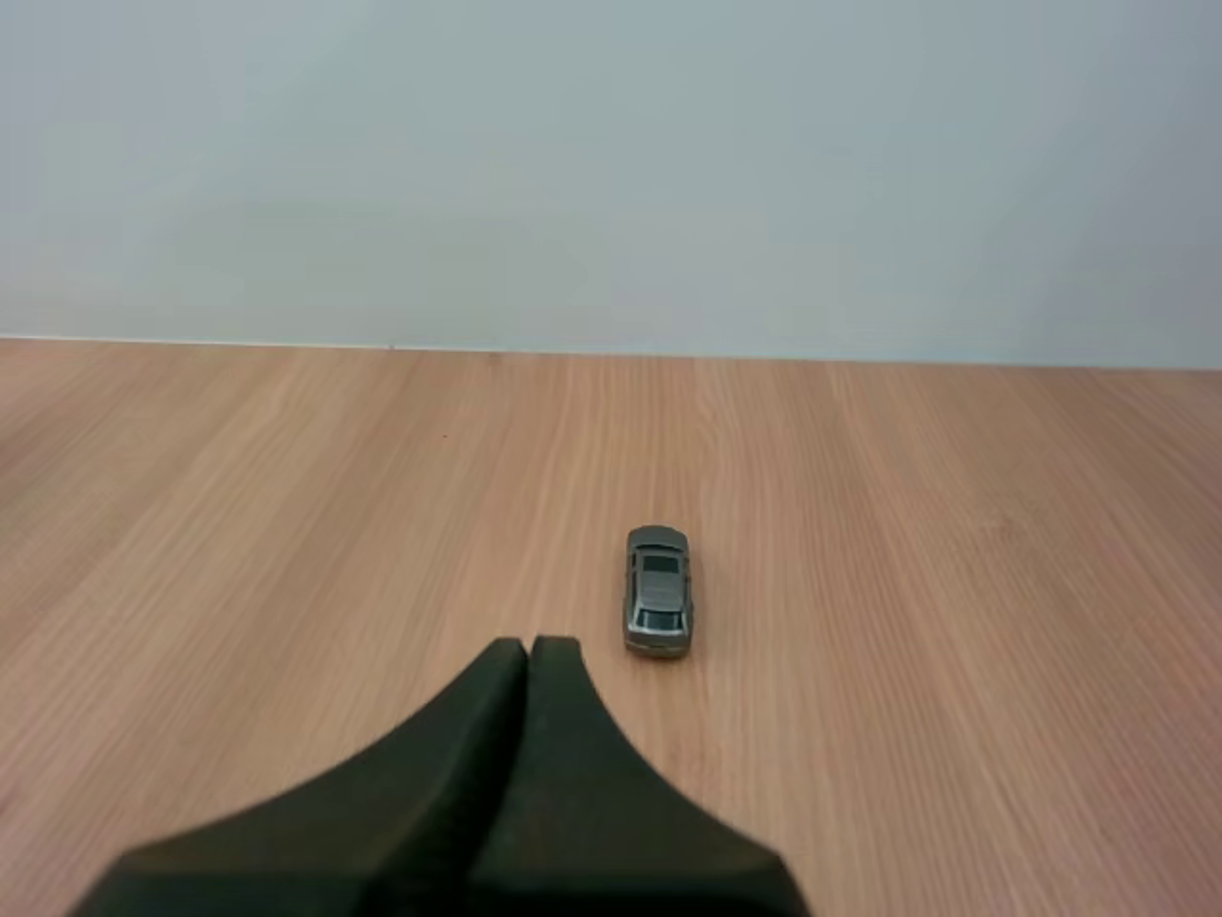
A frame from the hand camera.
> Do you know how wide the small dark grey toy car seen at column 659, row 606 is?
2.4 centimeters wide.
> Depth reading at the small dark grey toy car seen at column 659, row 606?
Estimated at 27.2 centimeters.
